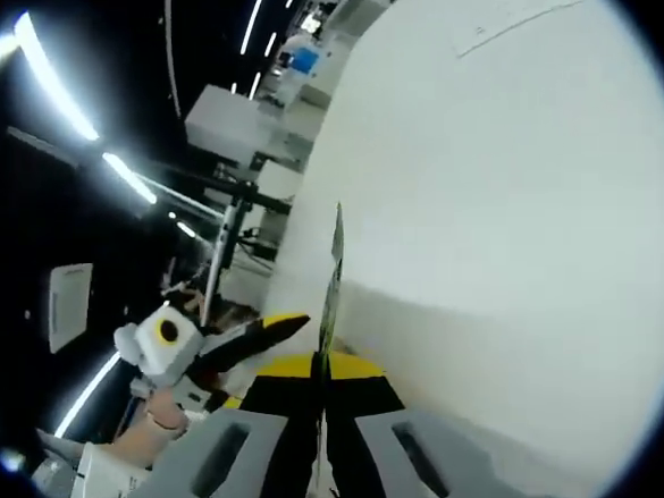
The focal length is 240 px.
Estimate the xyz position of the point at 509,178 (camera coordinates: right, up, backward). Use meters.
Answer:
(0.104, 0.041, -0.109)

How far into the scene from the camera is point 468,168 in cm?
13.9

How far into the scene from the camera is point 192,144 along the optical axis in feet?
13.262

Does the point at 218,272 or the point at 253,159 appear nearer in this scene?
the point at 218,272

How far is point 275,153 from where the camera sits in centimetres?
402.6

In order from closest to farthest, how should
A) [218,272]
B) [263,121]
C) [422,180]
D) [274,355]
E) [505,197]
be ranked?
1. [505,197]
2. [422,180]
3. [274,355]
4. [218,272]
5. [263,121]

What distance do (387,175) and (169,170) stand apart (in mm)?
600

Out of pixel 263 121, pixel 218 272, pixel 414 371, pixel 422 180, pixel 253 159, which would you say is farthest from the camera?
pixel 253 159

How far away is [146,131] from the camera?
2.628 m

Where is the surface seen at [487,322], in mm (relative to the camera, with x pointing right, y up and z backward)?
(80, -38, -101)

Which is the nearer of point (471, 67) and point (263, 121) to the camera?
point (471, 67)

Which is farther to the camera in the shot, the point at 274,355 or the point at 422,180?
the point at 274,355

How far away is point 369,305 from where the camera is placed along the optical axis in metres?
0.194

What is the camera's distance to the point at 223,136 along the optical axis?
145.38 inches

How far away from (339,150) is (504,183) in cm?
31.4

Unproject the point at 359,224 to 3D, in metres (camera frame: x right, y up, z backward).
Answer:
(0.029, 0.026, -0.252)

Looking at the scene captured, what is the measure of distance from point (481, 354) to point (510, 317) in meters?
0.024

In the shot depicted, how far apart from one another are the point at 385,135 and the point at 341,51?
7.406ft

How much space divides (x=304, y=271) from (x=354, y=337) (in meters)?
0.169

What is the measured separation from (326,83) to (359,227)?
105.63 inches

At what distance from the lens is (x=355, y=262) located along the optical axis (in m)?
0.234

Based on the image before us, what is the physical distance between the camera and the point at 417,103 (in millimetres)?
214

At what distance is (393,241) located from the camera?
0.194 metres
